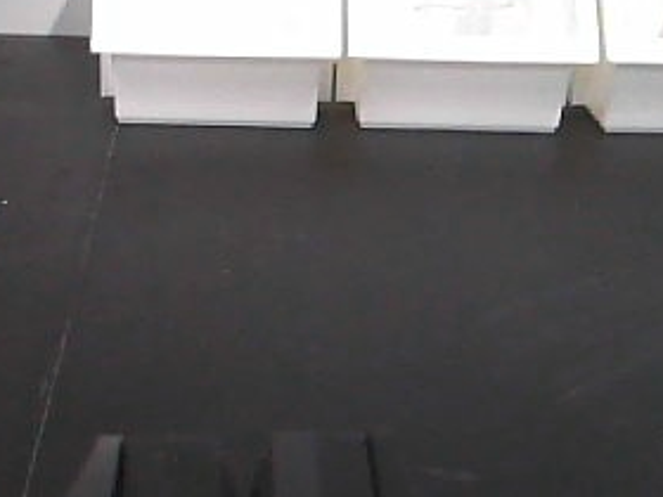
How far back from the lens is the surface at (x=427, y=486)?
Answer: About 0.408 meters.
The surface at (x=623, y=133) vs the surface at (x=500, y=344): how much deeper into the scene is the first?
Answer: About 0.251 meters.
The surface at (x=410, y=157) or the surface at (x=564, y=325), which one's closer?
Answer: The surface at (x=564, y=325).
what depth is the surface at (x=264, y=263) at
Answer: About 0.556 meters.
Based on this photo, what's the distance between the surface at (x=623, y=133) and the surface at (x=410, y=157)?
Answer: About 0.148 meters.
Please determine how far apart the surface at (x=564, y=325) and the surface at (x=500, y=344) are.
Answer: About 0.036 meters.
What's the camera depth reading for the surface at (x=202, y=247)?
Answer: About 0.569 meters.
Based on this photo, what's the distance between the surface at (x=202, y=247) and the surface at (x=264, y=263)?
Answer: About 0.034 meters.
